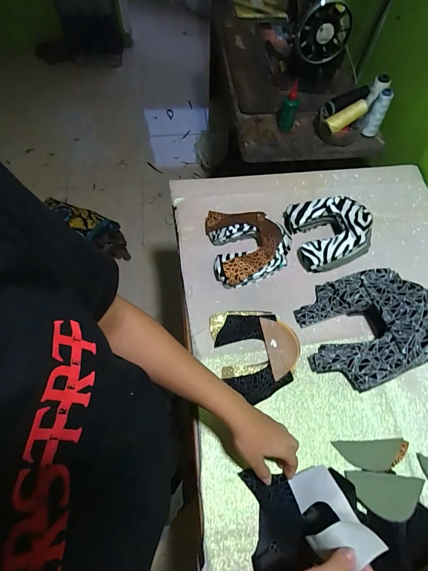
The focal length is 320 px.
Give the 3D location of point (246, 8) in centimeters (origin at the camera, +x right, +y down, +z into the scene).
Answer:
(11.2, -96.5, 113.2)

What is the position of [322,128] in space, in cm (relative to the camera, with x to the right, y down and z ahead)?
(27.9, -40.2, 83.2)

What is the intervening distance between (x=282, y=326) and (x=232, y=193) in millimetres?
347

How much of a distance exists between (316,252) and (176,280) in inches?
38.79

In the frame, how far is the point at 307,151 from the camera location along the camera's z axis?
34.32 inches

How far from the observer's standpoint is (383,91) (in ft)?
2.548

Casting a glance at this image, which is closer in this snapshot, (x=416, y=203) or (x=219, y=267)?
(x=219, y=267)

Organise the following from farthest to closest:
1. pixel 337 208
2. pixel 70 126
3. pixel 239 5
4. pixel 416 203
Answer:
pixel 70 126 → pixel 239 5 → pixel 416 203 → pixel 337 208

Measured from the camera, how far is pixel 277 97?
3.016 feet

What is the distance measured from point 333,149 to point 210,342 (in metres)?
0.625

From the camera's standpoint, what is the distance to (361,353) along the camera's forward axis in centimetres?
54.3

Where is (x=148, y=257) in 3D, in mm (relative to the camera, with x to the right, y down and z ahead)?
(-325, -137, 1600)

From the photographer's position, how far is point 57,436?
0.630 ft

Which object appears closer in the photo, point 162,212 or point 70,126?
point 162,212

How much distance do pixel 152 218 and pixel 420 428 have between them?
4.832 feet

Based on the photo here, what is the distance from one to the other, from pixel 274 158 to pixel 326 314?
0.465m

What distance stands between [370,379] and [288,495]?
215 mm

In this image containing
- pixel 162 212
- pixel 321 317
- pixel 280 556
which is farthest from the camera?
pixel 162 212

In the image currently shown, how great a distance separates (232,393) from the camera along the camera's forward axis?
42.3 centimetres

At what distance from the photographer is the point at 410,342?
0.508 m

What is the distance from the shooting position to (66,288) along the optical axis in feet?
0.776

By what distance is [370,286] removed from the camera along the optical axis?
22.62 inches

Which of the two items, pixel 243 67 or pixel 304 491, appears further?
pixel 243 67
